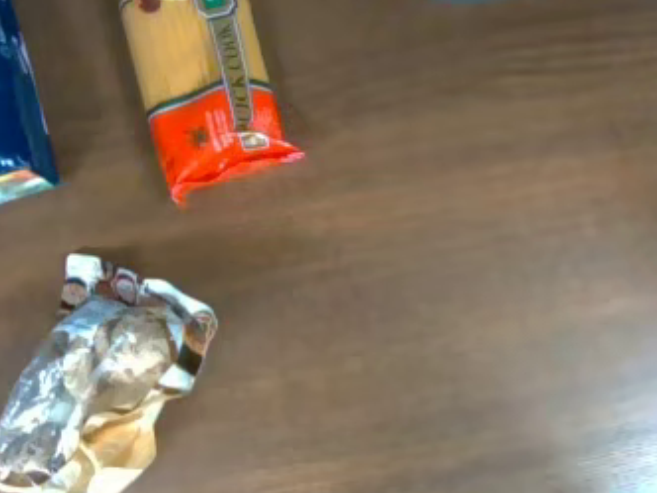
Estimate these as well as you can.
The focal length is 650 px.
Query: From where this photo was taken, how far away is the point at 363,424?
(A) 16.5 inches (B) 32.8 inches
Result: (A) 16.5 inches
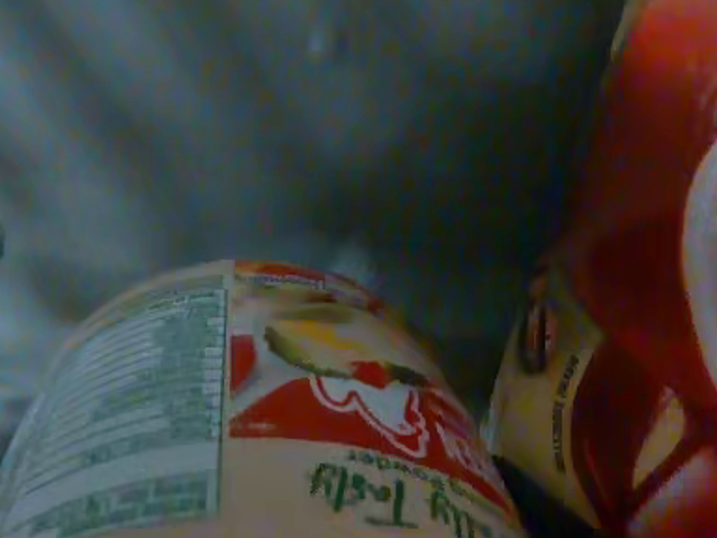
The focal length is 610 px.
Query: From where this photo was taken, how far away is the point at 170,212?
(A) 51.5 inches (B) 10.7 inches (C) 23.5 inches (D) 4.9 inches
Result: (D) 4.9 inches
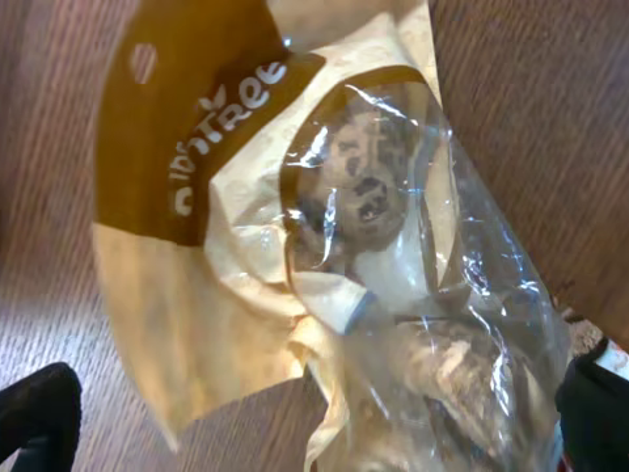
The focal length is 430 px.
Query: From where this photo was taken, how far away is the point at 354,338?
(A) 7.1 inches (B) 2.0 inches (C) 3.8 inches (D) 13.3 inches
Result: (C) 3.8 inches
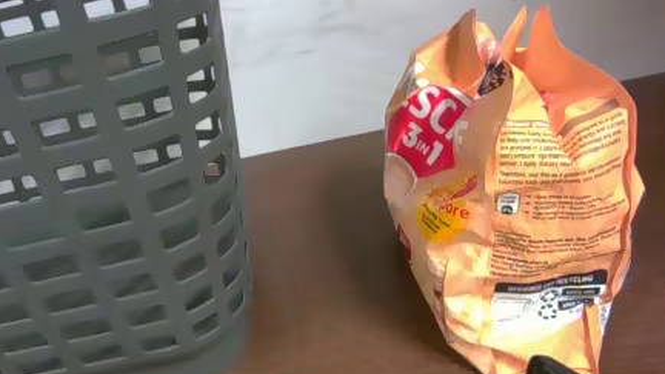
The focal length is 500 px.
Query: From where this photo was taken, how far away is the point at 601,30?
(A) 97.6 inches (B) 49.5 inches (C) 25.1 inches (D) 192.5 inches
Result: (C) 25.1 inches
